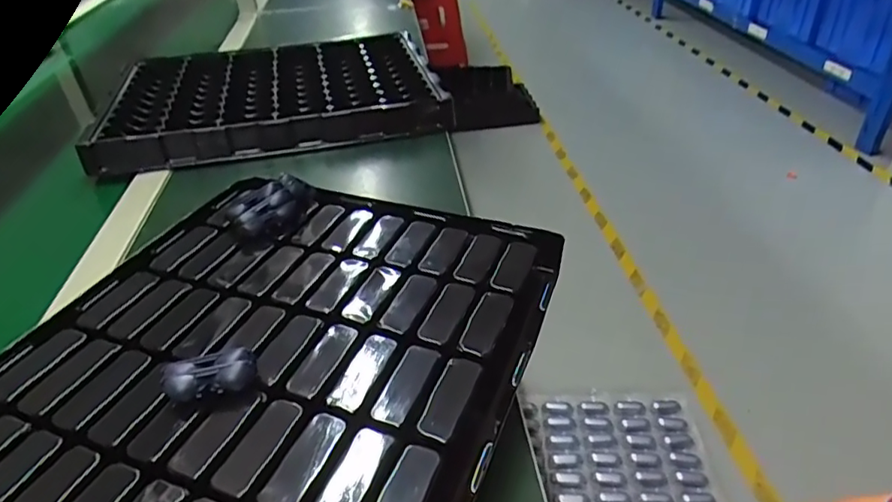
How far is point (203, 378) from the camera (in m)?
0.356
